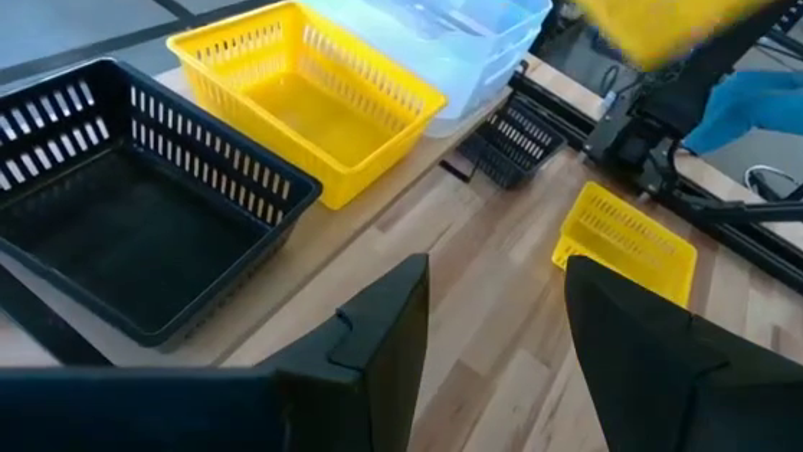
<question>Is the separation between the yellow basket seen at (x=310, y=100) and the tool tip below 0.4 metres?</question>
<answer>Yes.</answer>
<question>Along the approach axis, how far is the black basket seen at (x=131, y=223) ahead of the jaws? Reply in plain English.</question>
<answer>The fingertips would draw level with the black basket seen at (x=131, y=223) after a forward move of 0.148 metres.</answer>
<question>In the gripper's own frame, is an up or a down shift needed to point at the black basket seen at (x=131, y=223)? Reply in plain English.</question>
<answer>In the gripper frame, pointing straight at the black basket seen at (x=131, y=223) requires the gripper to move down.</answer>
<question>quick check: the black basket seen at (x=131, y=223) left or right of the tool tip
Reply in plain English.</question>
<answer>Relative to my fingers, the black basket seen at (x=131, y=223) is on my left.</answer>
